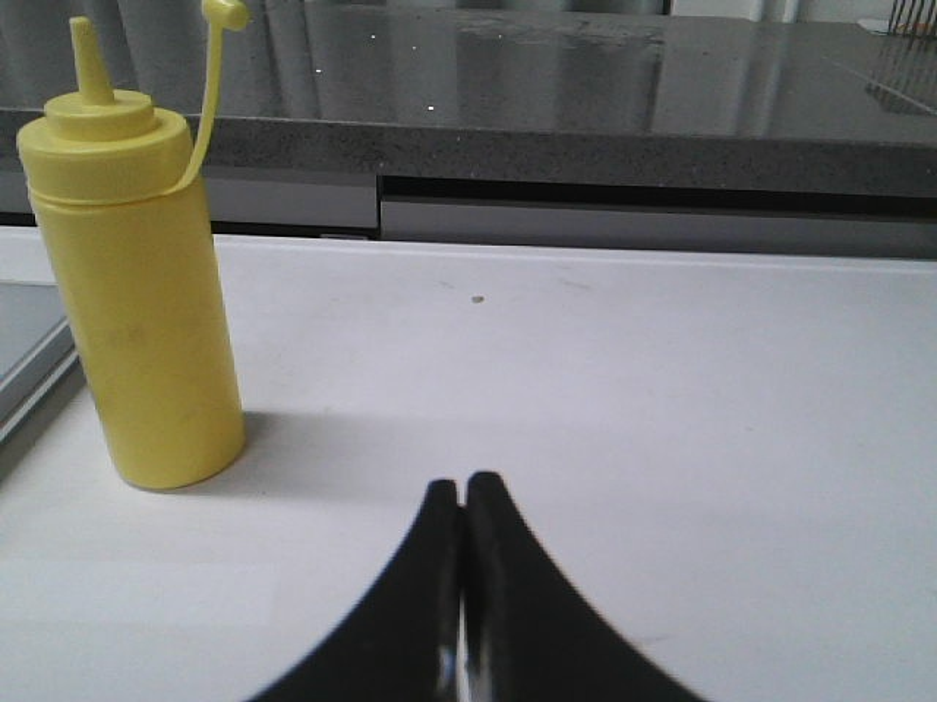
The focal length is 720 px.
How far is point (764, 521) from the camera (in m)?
0.330
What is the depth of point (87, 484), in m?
0.339
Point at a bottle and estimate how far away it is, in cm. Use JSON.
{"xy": [112, 164], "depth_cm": 25.7}
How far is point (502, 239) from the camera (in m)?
0.586
